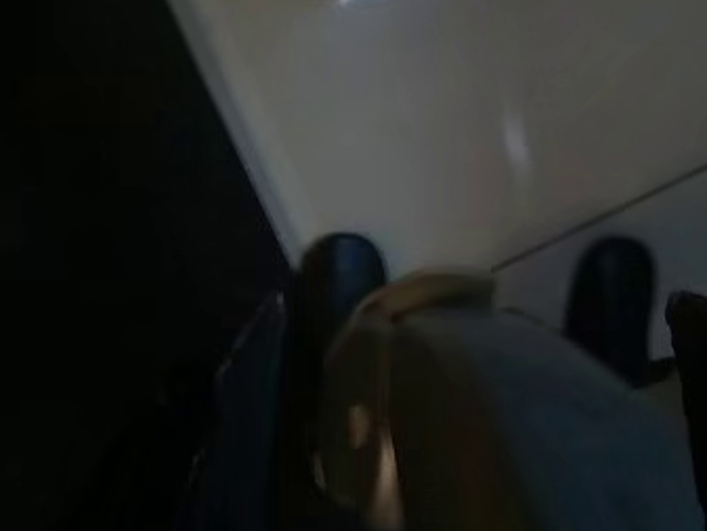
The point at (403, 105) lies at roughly 62.8 cm from the camera.
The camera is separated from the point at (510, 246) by 64.4 cm.
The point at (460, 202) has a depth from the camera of 63.9 cm.
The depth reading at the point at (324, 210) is 62.3 cm.
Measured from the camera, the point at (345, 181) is 62.5 cm away.
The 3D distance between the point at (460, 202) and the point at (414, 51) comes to 11.7 cm.
